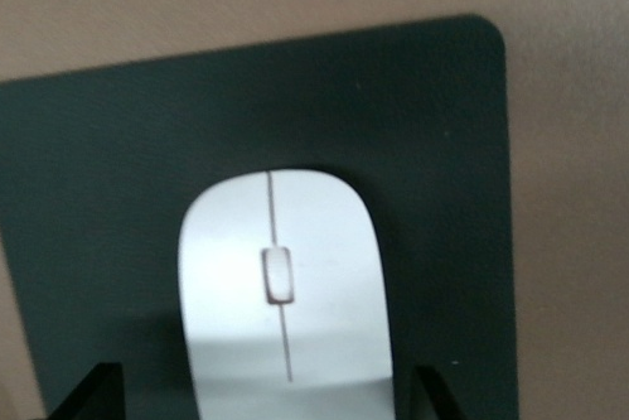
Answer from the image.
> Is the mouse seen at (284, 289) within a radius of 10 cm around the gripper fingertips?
Yep.
